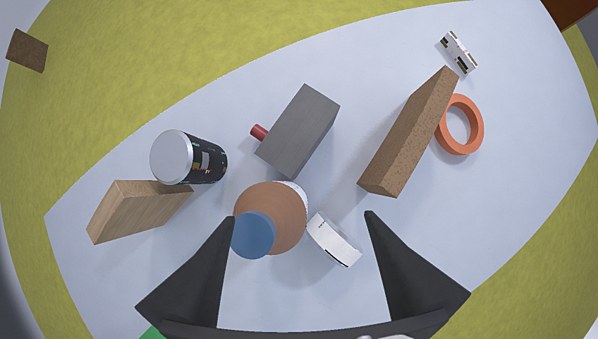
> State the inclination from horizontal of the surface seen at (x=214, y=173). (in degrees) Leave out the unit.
90
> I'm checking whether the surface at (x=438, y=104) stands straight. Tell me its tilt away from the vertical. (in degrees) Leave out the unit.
90
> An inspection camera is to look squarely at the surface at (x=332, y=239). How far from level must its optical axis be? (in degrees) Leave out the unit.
74
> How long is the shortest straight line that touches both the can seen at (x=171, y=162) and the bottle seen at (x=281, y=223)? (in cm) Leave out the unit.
7
